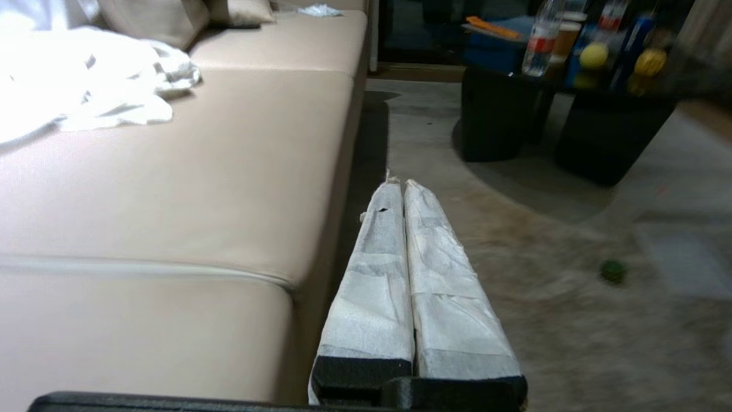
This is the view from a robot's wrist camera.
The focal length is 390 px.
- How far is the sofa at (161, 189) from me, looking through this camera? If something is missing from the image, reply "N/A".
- 56.0 cm.
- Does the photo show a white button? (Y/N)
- N.
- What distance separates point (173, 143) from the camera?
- 66.3 cm.
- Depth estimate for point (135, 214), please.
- 51.6 cm.
